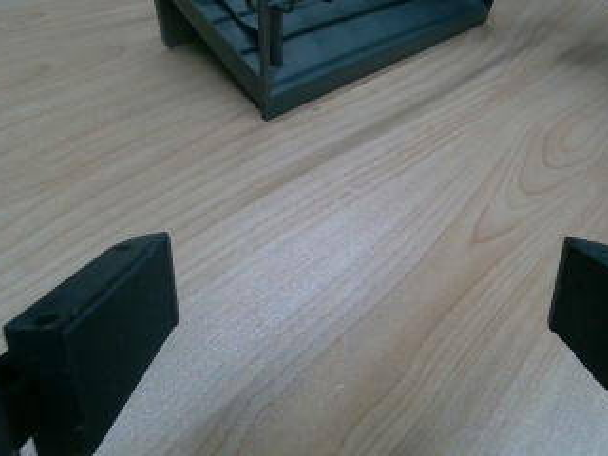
Of the two, the surface at (247, 133) and the surface at (396, 270), which is closest to the camera?
[A] the surface at (396, 270)
[B] the surface at (247, 133)
=> A
how far away is the surface at (468, 162) from the camera in this shot
[A] 0.200 meters
[B] 0.286 meters
=> A
Measure how much further back the surface at (291, 171) is relative to the surface at (223, 354).
[A] 0.040 meters
[B] 0.028 meters
[C] 0.019 meters
[D] 0.057 meters
=> D
I need the actual distance from the surface at (468, 162) to the surface at (396, 270), not the on-screen one.
[A] 0.136 meters
[B] 0.082 meters
=> B
Work out how far the surface at (12, 73) is from the camera's viewpoint.
[A] 0.466 meters
[B] 0.218 meters
=> B
How far from the camera would you say the surface at (97, 114) is?
[A] 0.419 meters
[B] 0.202 meters
[C] 0.097 meters
=> B
